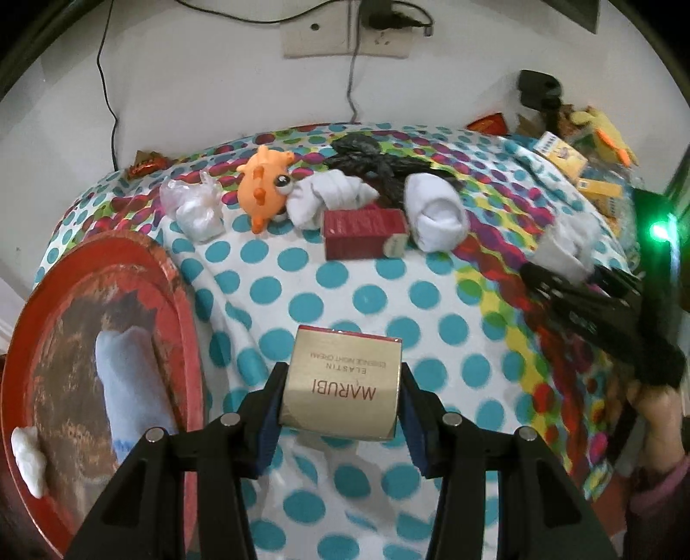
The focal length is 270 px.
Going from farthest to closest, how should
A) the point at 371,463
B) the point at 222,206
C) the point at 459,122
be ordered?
the point at 459,122, the point at 222,206, the point at 371,463

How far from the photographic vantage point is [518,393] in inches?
5.96

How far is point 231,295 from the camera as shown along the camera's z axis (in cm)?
19.0

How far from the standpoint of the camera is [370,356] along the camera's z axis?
98mm

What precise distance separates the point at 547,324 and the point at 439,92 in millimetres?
364

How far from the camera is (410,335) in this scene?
0.577ft

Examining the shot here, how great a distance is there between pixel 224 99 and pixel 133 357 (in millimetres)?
335

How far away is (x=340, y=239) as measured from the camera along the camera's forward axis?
0.604 ft

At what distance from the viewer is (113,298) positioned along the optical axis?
18.5 cm

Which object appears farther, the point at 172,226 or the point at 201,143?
the point at 201,143

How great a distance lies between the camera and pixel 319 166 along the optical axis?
0.274m

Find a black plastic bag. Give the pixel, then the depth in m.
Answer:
(371, 160), 0.226 m

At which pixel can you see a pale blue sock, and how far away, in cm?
[123, 375], 11.5 cm

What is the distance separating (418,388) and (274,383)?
0.053 m

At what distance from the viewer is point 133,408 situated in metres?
0.112

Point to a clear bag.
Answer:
(194, 203)

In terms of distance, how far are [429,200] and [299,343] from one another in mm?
137

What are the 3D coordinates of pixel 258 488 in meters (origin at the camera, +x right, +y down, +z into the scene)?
(-0.049, 0.115, 0.123)

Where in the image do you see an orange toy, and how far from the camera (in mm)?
(263,181), 185 mm

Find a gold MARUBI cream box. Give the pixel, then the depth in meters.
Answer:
(343,384), 0.094 meters

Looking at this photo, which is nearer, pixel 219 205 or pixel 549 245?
pixel 549 245

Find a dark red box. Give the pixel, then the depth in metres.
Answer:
(362,233), 0.184 metres

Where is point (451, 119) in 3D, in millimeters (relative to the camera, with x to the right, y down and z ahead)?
(186, -299, 344)
